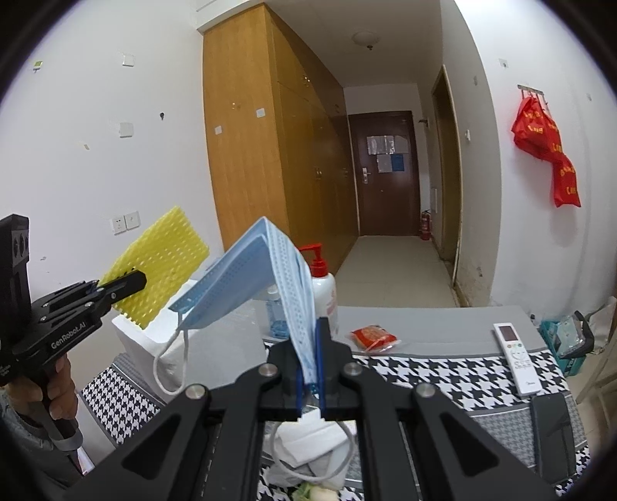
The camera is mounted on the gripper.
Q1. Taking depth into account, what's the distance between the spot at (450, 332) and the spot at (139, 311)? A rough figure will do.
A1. 50 centimetres

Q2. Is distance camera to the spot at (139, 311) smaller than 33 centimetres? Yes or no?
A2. yes

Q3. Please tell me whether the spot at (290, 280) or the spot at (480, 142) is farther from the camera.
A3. the spot at (480, 142)

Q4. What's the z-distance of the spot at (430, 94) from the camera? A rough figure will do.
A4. 199 centimetres

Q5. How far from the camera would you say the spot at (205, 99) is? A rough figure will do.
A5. 133 centimetres

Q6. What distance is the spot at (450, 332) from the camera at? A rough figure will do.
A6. 40 centimetres

